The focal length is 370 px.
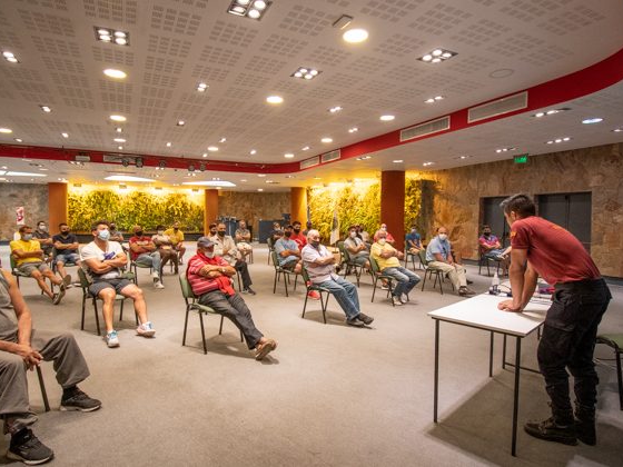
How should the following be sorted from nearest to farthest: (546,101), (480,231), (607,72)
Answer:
(607,72) → (546,101) → (480,231)

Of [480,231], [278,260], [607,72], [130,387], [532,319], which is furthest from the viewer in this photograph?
[480,231]

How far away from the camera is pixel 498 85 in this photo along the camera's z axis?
18.9ft

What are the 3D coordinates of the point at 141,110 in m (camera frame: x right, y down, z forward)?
(-3.24, -2.34, 6.93)

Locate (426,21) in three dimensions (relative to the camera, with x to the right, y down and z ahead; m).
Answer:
(1.18, -2.18, 3.83)

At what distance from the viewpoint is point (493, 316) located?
2711mm

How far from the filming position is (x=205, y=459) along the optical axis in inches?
89.3

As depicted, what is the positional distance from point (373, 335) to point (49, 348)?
3501mm

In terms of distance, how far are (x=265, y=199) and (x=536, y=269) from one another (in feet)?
76.7

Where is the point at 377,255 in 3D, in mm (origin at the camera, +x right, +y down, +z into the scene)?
(1196, 396, 6752)

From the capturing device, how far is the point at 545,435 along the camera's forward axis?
2.57 metres

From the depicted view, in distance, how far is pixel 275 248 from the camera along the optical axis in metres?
7.97

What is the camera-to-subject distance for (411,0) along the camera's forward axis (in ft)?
11.3

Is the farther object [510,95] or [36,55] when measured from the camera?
[510,95]

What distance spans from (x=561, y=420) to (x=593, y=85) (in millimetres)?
4622

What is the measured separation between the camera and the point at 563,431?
8.34 ft

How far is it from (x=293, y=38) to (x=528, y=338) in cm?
463

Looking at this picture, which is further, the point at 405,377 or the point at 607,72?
the point at 607,72

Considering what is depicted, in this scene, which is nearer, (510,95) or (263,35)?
(263,35)

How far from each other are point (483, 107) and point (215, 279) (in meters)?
5.49

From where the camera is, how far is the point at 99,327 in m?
4.78

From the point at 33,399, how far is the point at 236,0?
3.88 m

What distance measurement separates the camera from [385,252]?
21.9 ft
